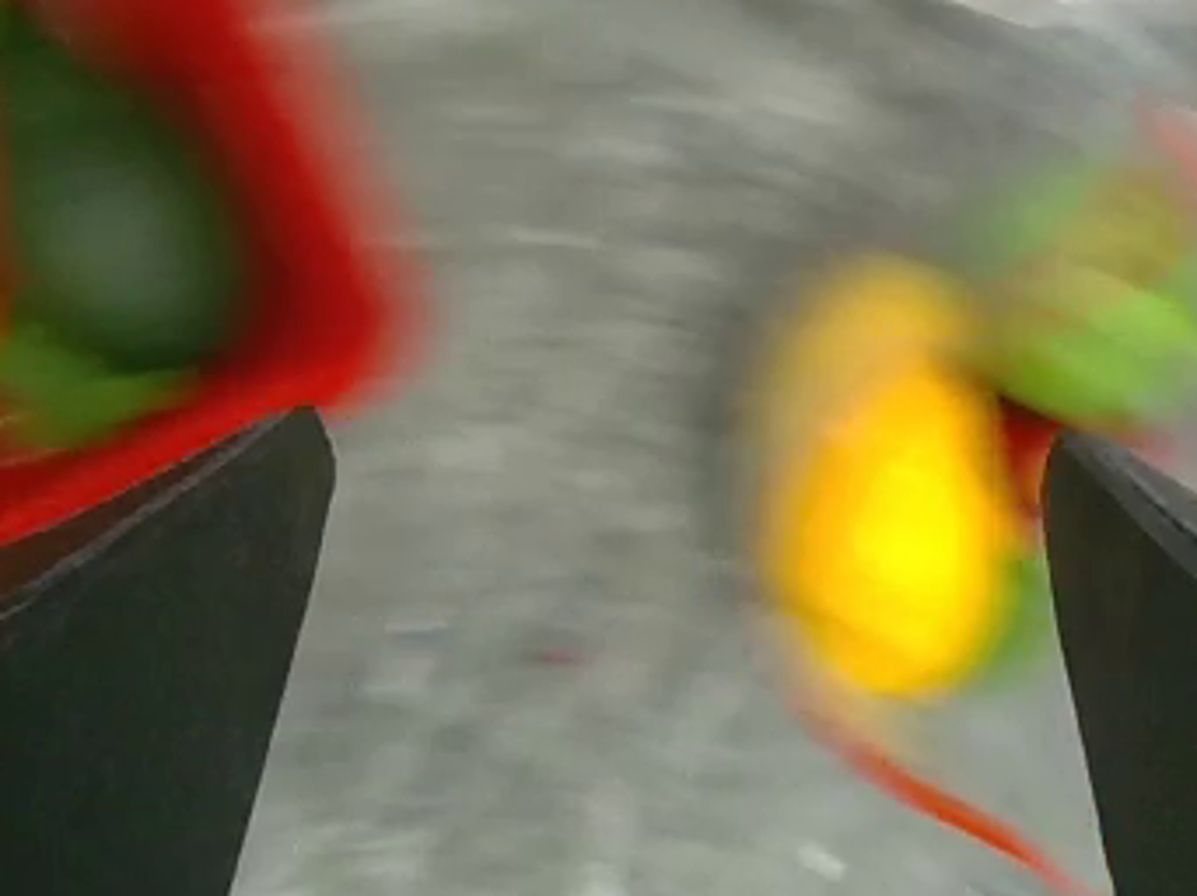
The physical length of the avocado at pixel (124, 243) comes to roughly 7 centimetres.
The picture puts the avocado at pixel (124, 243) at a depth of 30 centimetres.
